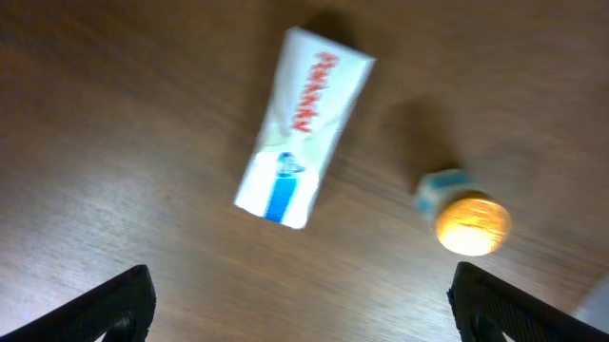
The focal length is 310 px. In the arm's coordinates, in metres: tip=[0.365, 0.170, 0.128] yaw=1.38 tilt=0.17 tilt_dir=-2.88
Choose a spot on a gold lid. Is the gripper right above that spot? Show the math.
Gold lid: pixel (472, 222)
Spot straight below the gripper: (317, 172)
Error right in the picture ~ 0.093 m
Error up in the picture ~ -0.023 m
Picture right, in the arm's axes = (cos(yaw), sin(yaw)) = (cos(1.38), sin(1.38)) = (0.190, 0.982)
Picture up, in the arm's axes = (-sin(yaw), cos(yaw)) = (-0.982, 0.190)
Move = error right * picture right + error up * picture up = 0.093 * (0.190, 0.982) + (-0.023) * (-0.982, 0.190) = (0.040, 0.087) m
New position = tip + move = (0.365, 0.170) + (0.040, 0.087) = (0.405, 0.257) m
Distance to move = sqrt(0.040**2 + 0.087**2) = 0.096 m
Lined up (within 0.02 m)? 0.096 >= 0.02, so no
